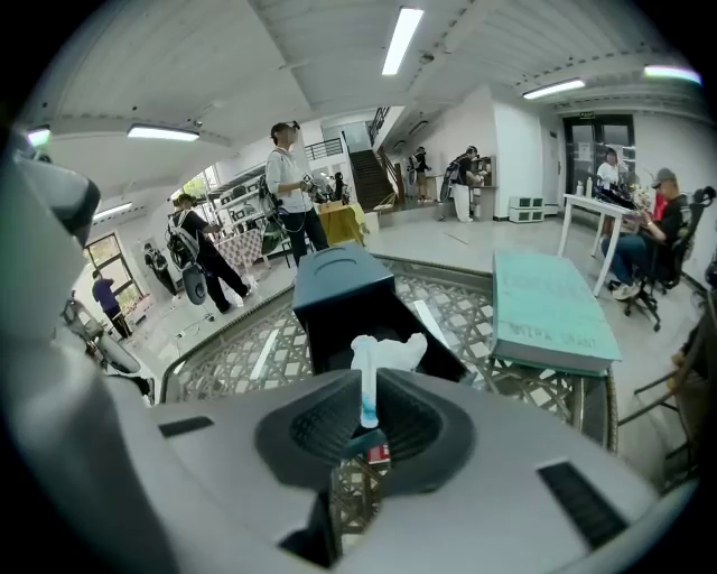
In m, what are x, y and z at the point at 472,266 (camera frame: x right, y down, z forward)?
(1.185, -0.227, 1.638)

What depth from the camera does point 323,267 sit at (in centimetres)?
32.8

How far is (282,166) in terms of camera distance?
1.224m

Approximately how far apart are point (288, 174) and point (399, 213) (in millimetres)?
2892

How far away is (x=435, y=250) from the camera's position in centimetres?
214.8

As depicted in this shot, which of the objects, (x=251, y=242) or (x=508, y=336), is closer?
(x=508, y=336)

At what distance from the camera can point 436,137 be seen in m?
3.634

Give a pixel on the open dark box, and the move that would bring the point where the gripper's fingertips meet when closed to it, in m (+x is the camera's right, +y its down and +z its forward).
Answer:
[334,294], offset (-0.031, -0.043, 0.124)

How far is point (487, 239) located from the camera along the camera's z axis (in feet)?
7.087

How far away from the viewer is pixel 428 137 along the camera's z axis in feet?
12.912

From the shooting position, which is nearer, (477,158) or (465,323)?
(465,323)

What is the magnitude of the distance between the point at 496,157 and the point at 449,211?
1.561 metres

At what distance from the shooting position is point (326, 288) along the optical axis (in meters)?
0.247

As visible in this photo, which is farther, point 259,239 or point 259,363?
point 259,239

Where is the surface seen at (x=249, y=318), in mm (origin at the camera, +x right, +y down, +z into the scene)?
(-260, 73, 346)

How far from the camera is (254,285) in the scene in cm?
238.4

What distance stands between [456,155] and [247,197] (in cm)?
495.3

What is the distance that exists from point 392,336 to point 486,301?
0.611 ft
